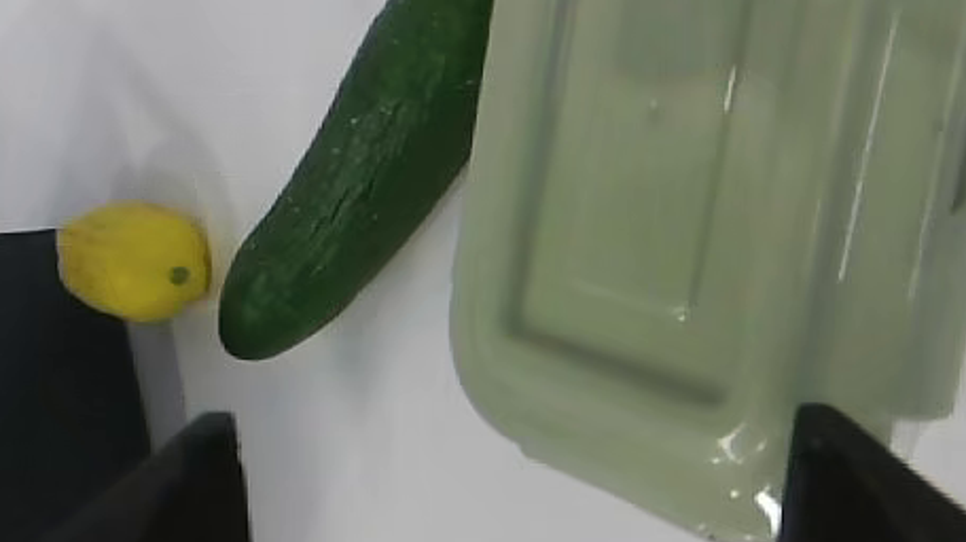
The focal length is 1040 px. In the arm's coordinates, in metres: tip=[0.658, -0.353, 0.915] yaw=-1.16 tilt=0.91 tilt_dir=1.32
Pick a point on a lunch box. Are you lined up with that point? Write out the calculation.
Lunch box: pixel (744, 134)
Spot straight below the gripper: (947, 420)
Error right in the image: about -0.006 m
Error up in the image: about 0.051 m
Image right, in the arm's axes = (cos(yaw), sin(yaw)) = (cos(-1.16), sin(-1.16)) = (0.399, -0.917)
Image up, in the arm's axes = (-sin(yaw), cos(yaw)) = (0.917, 0.399)
Move = error right * image right + error up * image up = -0.006 * (0.399, -0.917) + 0.051 * (0.917, 0.399) = (0.044, 0.026) m
New position = tip + move = (0.658, -0.353) + (0.044, 0.026) = (0.702, -0.327) m
Length of the move = sqrt(0.044^2 + 0.026^2) = 0.051 m
Lined up (within 0.02 m)? 0.051 >= 0.02, so no
